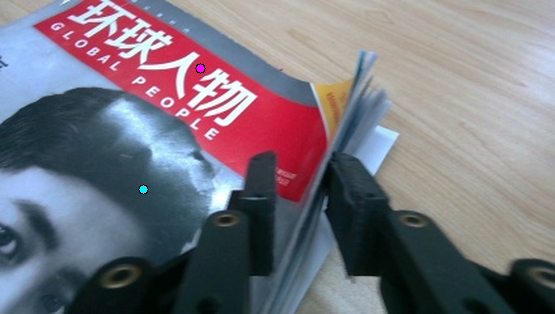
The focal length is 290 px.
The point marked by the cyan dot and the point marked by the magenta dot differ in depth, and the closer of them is the point marked by the cyan dot.
